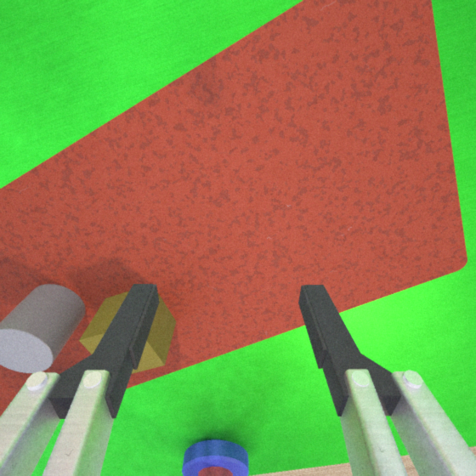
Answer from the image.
In the wrist camera image, what side-to-side and up-down translation aligns the tool tip with the cylinder (millimetres)?
Left by 144 mm; down by 81 mm
Looking at this frame, how far are the fingertips from the spot at pixel (392, 263) (millimetres)?
Approximately 178 mm
Distance between end-effector fingertips and the spot at pixel (90, 75) (millimetres)?
Approximately 160 mm
to point at the spot at pixel (258, 178) how must the gripper move in left right and up down
I need it in millimetres.
Right by 21 mm; up by 19 mm
tcp to the cylinder along the approach axis, how far
I need it in millimetres.
Approximately 58 mm
What forward distance along the tool axis separates the fingertips from the spot at pixel (258, 178) (millimetres)?
Approximately 102 mm
